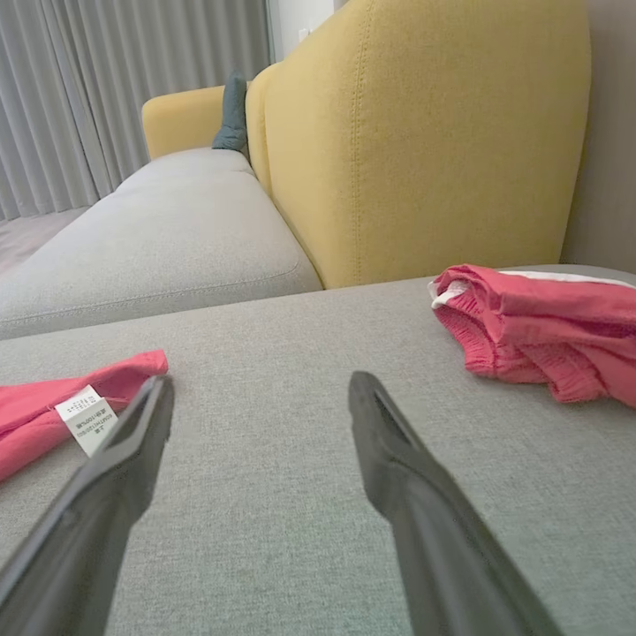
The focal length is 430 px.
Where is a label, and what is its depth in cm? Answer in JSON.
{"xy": [85, 417], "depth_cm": 25.2}
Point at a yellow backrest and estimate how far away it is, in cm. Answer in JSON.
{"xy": [421, 132], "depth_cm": 49.3}
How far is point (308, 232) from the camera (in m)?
0.748
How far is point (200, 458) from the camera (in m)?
0.244
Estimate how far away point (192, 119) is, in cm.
258.3
